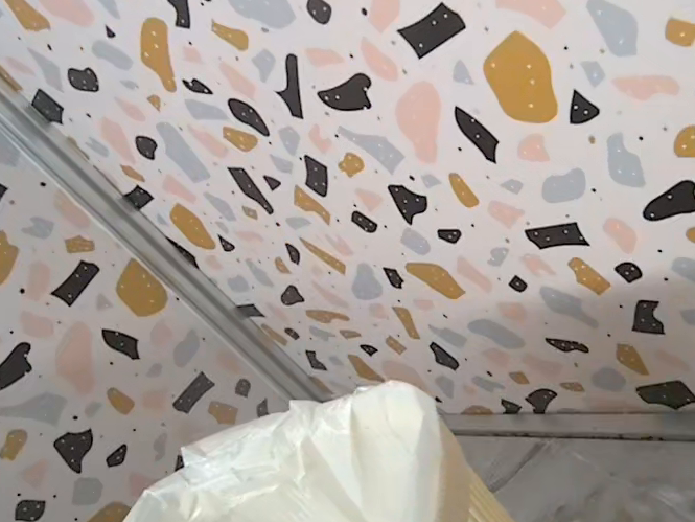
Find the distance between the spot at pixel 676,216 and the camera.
471 mm

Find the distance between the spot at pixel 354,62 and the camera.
551 mm

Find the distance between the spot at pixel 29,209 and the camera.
876 mm

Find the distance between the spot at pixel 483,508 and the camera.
307 mm

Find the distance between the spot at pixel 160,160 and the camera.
802 mm

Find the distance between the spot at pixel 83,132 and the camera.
842 mm

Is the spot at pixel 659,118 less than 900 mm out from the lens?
yep

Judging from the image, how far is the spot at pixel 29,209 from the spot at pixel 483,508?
713 mm

